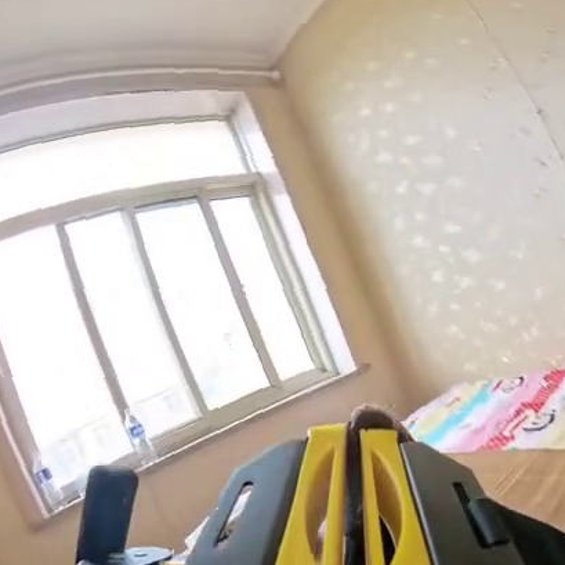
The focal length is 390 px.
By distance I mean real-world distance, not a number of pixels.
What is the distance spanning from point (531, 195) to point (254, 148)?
1.83m

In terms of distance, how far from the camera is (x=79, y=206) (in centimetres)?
221.2

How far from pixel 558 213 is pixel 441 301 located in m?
0.81

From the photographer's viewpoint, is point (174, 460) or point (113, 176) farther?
point (113, 176)

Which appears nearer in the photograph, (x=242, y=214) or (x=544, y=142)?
(x=544, y=142)

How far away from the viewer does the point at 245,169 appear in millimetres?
2856

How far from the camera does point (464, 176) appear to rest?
182.9 cm

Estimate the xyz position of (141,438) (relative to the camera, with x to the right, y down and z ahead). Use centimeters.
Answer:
(-67.9, 67.4, 166.6)

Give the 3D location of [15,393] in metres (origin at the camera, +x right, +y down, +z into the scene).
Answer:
(-1.289, 0.402, 1.606)

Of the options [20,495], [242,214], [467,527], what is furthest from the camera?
[242,214]

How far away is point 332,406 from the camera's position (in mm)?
2081

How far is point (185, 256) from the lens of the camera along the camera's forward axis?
2.39 metres

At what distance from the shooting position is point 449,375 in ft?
6.72

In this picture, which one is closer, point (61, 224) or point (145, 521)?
point (145, 521)

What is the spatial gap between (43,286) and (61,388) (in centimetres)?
55.9

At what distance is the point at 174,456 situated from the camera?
5.416ft

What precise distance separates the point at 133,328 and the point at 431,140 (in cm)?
181.4

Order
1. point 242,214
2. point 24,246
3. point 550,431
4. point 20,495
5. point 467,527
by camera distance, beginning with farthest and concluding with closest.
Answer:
point 242,214, point 24,246, point 20,495, point 550,431, point 467,527

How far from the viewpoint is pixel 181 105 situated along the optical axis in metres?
2.76

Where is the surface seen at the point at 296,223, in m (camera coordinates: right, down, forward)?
(0.082, -0.381, 2.555)

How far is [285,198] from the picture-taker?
2606mm

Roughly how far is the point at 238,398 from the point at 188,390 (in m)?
0.29

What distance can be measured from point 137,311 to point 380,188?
1518 millimetres
